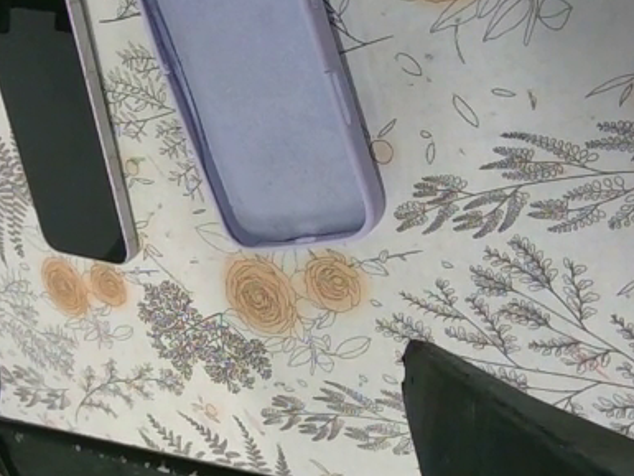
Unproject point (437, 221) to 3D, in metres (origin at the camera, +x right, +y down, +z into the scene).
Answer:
(0.042, -0.006, 0.270)

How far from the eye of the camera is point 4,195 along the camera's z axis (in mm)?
403

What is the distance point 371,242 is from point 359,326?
0.041m

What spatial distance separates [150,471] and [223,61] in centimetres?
27.6

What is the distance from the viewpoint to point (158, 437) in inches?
16.58

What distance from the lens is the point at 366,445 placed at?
1.094 ft

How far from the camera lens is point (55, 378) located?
1.503 ft

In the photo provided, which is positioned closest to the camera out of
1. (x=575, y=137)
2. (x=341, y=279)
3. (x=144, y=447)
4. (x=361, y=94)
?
(x=575, y=137)

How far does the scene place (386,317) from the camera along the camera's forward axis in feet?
0.978

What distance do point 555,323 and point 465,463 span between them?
0.520 feet

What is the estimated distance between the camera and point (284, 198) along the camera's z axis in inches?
11.77

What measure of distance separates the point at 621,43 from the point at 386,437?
187 millimetres

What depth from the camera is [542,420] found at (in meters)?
0.101

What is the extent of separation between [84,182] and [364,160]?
0.157 metres

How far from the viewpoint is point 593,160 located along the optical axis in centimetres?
23.5

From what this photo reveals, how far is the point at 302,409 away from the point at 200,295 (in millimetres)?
75

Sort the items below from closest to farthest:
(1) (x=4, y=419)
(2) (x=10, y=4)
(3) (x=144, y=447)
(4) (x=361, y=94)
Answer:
(4) (x=361, y=94) → (2) (x=10, y=4) → (3) (x=144, y=447) → (1) (x=4, y=419)

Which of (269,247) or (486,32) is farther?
(269,247)

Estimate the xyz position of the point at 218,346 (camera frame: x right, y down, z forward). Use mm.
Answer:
(-51, 55, 358)

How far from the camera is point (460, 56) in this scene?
0.242 m

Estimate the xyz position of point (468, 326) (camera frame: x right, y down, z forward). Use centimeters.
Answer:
(5.6, 3.4, 28.1)

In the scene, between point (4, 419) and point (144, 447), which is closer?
point (144, 447)

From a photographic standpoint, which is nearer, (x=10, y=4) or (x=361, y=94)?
(x=361, y=94)
